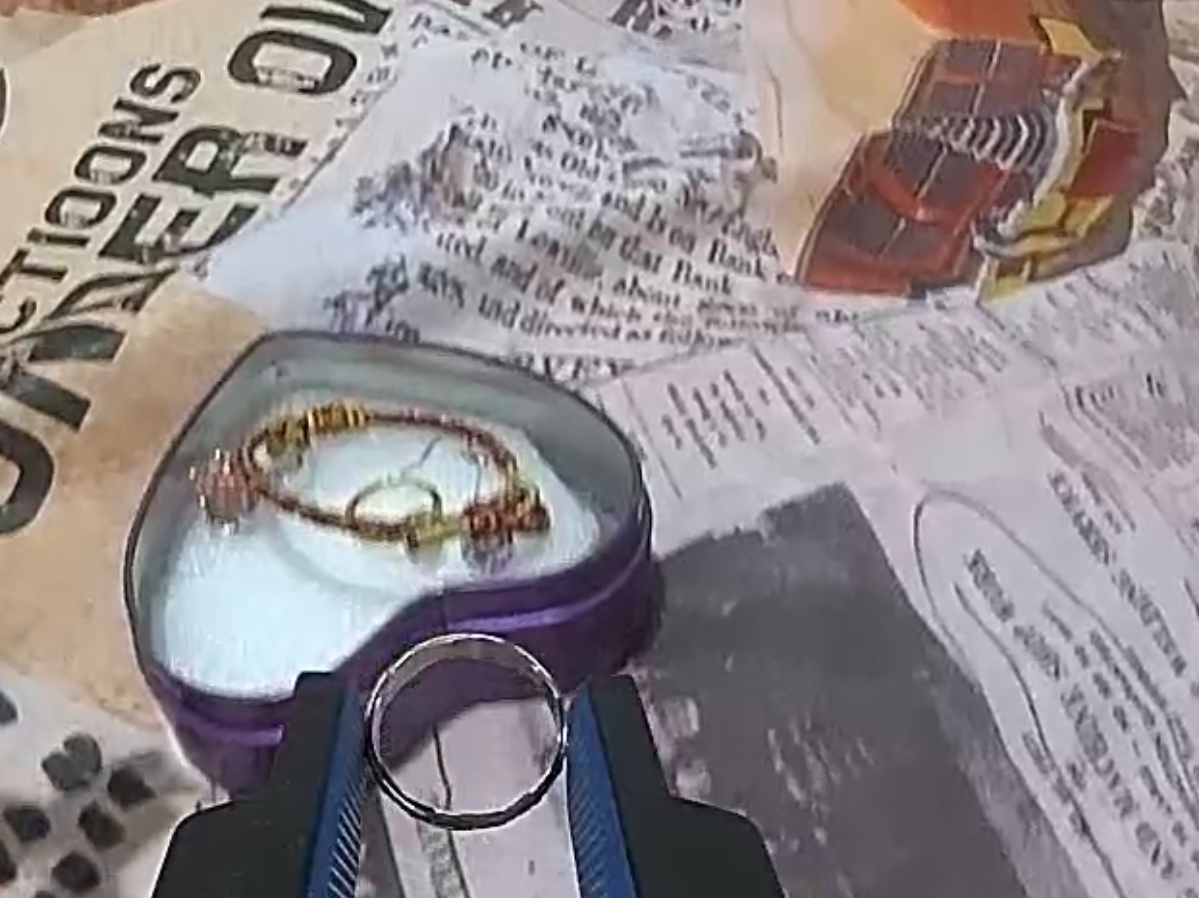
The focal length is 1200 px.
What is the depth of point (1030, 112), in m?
0.389
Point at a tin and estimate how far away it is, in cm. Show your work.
Location: (625, 586)
Opposite edges: (122, 605), (630, 443)
Apparent span = sqrt((630 - 122)^2 + (605 - 443)^2) = 533 px
Physical span: about 10.0 cm
Depth = focal length * physical span / apparent span = 1200 * 10.0 / 533 = 22.5 cm
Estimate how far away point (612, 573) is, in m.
0.213
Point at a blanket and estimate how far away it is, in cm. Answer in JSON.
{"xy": [1063, 498], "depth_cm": 23.8}
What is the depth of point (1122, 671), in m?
0.204
